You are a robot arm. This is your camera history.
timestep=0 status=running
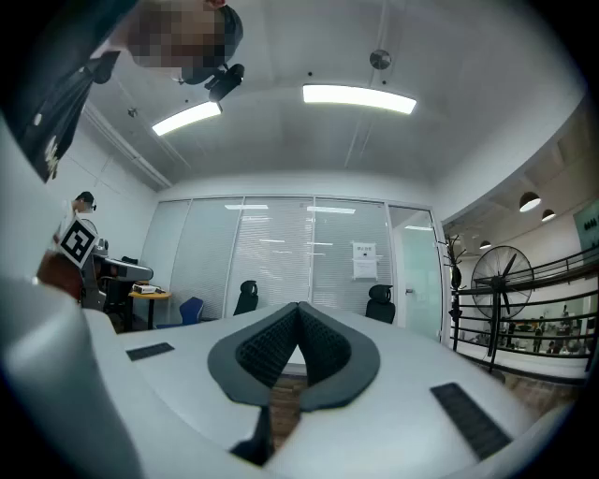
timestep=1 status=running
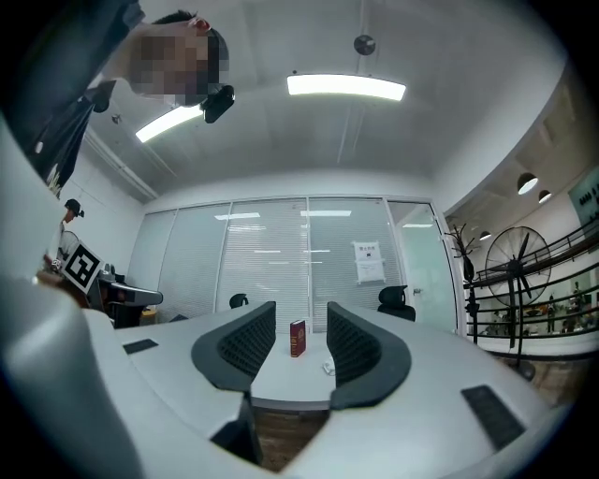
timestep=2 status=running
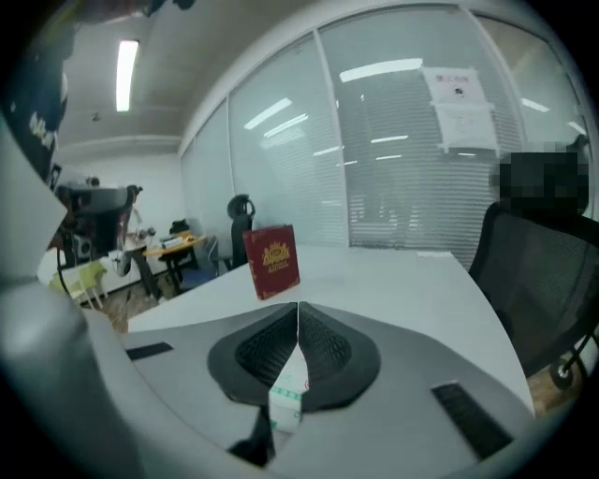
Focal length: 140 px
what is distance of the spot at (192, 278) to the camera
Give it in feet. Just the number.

4.3

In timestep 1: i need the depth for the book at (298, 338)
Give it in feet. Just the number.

2.6

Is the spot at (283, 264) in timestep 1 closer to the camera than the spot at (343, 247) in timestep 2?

no

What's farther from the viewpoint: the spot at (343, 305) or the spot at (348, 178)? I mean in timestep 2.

spot at (348, 178)

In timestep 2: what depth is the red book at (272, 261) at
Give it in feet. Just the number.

1.4

